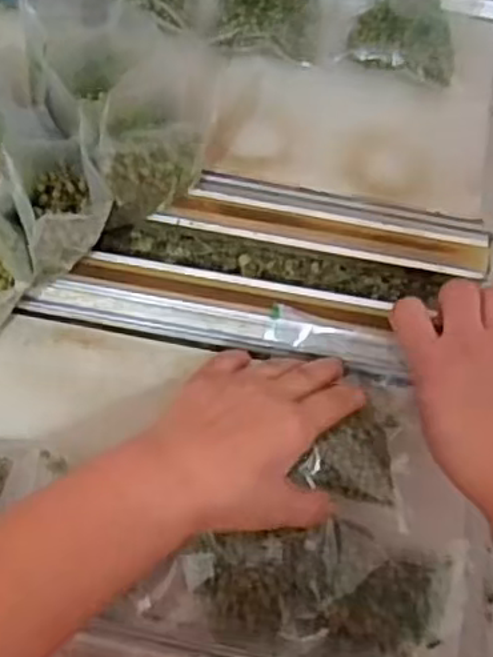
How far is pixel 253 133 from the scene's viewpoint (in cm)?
56.5

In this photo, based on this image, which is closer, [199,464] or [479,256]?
[199,464]

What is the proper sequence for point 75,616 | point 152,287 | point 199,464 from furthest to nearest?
point 152,287
point 199,464
point 75,616

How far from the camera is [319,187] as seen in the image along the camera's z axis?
0.568 meters

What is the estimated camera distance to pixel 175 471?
1.259 ft

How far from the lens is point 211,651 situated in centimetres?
47.8

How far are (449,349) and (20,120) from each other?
10.78 inches

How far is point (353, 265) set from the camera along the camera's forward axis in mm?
558

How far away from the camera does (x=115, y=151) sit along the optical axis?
0.460 metres

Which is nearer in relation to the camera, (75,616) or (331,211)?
(75,616)

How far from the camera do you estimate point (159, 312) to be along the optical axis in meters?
0.529

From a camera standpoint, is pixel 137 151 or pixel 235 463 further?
pixel 137 151

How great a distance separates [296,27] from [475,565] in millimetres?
377

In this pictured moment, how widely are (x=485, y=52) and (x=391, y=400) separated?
267 millimetres

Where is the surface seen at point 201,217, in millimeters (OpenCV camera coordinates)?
(-30, -74, 539)

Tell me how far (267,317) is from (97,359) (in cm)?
11.2

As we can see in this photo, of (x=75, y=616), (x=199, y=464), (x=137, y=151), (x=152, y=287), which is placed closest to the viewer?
(x=75, y=616)

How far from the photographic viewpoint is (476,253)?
542mm

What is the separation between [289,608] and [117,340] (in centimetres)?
19.0

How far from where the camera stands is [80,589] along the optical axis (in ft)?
1.107

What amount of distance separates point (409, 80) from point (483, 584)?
0.336 m

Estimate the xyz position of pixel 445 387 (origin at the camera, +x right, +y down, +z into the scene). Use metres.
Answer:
(0.109, 0.032, 0.457)

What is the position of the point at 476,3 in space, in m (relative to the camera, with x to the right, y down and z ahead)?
(0.169, -0.239, 0.591)
